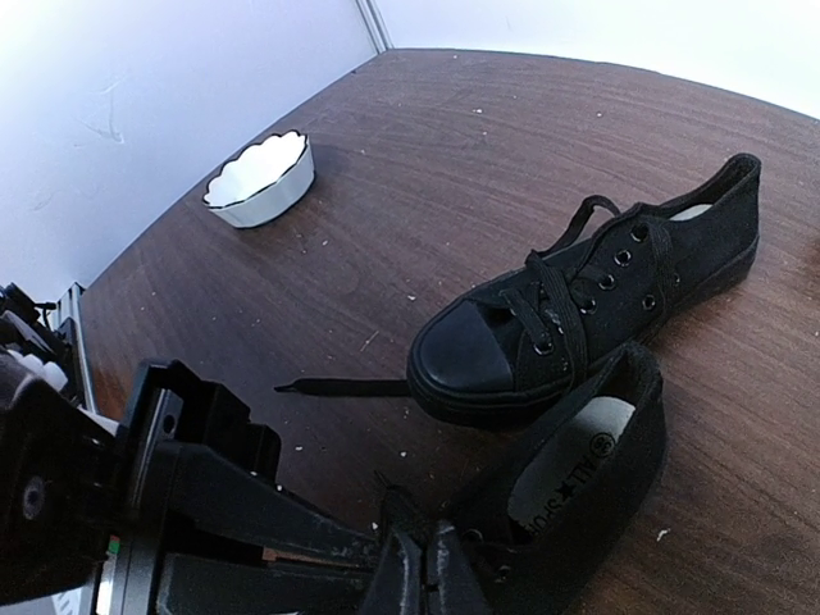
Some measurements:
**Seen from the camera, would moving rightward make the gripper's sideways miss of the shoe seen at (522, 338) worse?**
no

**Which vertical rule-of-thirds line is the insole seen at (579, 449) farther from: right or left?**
left

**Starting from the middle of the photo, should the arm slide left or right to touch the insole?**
right

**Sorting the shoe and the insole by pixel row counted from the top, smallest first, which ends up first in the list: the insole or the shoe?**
the shoe

